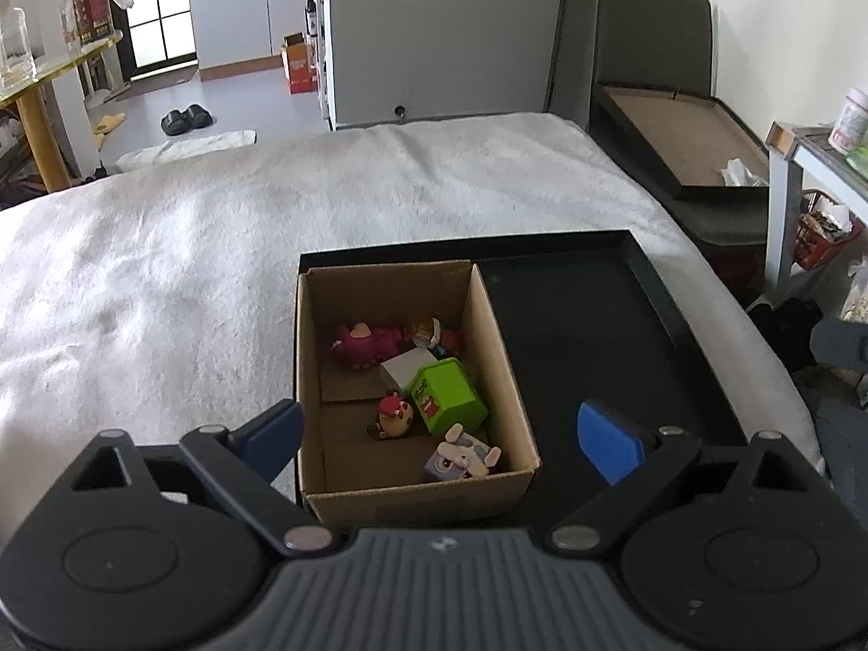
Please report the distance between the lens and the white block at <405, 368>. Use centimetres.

39.3 centimetres.

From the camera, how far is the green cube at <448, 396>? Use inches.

Estimated at 13.6 inches.

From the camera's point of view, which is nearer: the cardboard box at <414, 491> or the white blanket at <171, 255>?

The cardboard box is nearer.

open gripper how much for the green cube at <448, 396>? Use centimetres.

Probably around 4.8 centimetres.

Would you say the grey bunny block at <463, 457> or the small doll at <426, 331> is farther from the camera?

The small doll sits farther back.

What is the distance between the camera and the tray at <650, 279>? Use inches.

20.1 inches or so.

